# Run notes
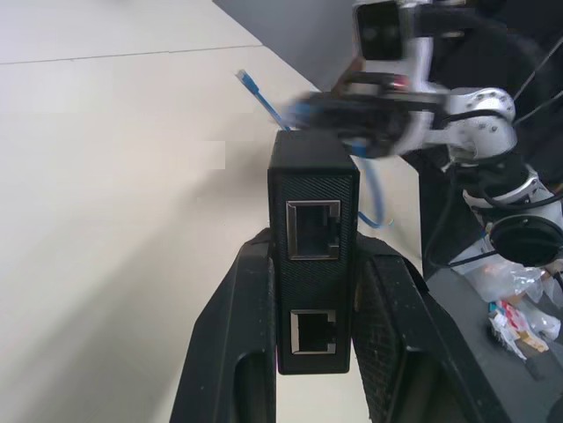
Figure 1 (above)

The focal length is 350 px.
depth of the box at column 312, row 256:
8 centimeters.
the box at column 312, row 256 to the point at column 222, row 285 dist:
2 centimeters.
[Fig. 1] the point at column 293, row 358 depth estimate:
9 centimeters.
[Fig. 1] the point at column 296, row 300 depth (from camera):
8 centimeters.
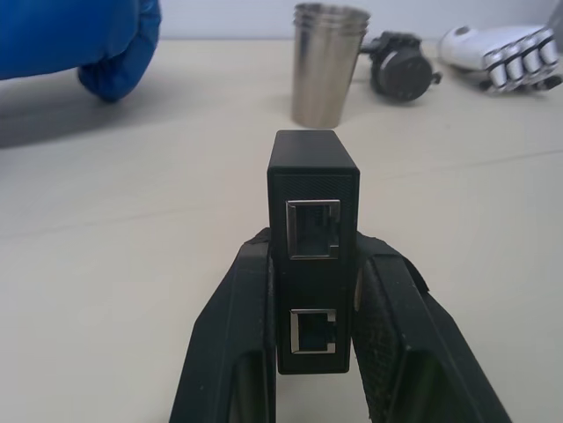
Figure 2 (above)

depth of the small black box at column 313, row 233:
8 centimeters.
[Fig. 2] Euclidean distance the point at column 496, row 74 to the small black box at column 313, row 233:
46 centimeters.
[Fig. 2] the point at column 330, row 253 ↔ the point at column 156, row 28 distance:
30 centimeters.
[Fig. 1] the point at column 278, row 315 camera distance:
8 centimeters.
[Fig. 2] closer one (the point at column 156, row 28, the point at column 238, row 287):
The point at column 238, row 287.
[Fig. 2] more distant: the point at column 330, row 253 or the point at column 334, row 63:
The point at column 334, row 63.
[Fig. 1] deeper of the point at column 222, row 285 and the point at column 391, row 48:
The point at column 391, row 48.
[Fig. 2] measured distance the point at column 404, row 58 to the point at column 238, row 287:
36 centimeters.
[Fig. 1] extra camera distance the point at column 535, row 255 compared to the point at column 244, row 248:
27 centimeters.
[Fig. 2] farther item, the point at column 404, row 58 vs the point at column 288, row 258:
The point at column 404, row 58.
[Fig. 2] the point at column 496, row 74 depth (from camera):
42 centimeters.
